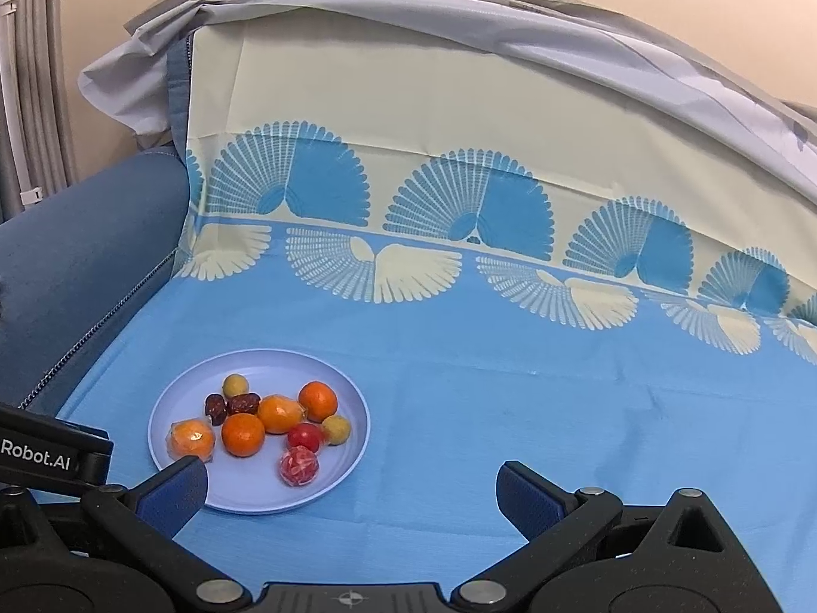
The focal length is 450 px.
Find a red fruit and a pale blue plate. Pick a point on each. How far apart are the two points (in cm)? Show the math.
Red fruit: at (297, 464), depth ≈ 34.5 cm
Pale blue plate: at (244, 486), depth ≈ 35.0 cm
Difference in the image plane ≈ 5.0 cm
Depth difference = 35.0 - 34.5 = 0.5 cm
Distance = sqrt(difference in the image plane^2 + depth difference^2) = sqrt(5.0^2 + 0.5^2) = 5.0 cm
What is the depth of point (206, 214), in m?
0.672
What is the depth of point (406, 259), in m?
0.666
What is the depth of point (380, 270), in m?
0.645
